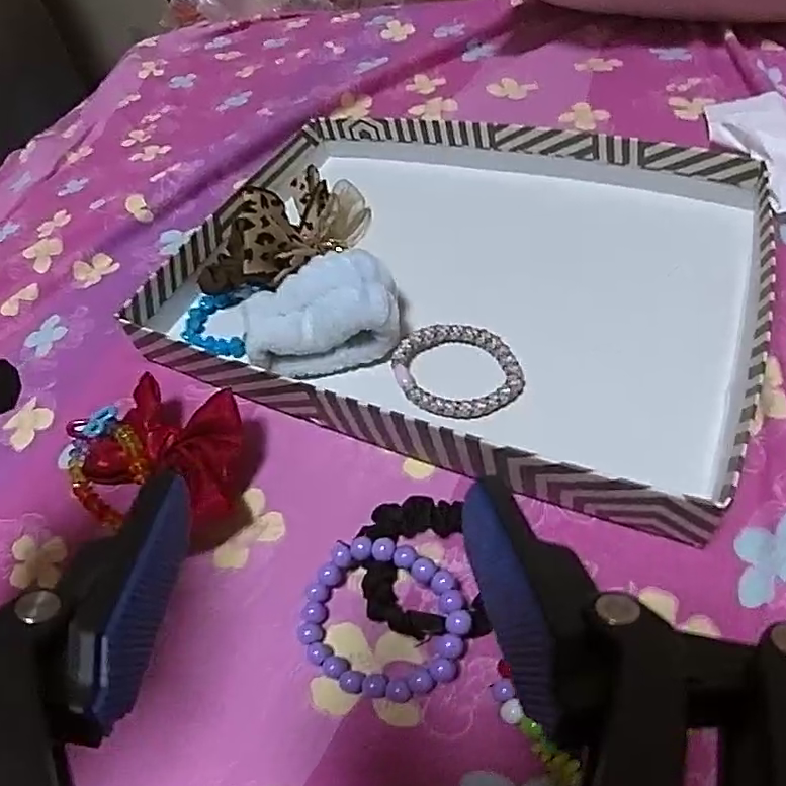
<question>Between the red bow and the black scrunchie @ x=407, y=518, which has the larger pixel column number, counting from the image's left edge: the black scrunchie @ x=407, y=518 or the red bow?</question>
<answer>the black scrunchie</answer>
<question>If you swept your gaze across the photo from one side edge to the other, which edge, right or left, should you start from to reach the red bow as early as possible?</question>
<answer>left</answer>
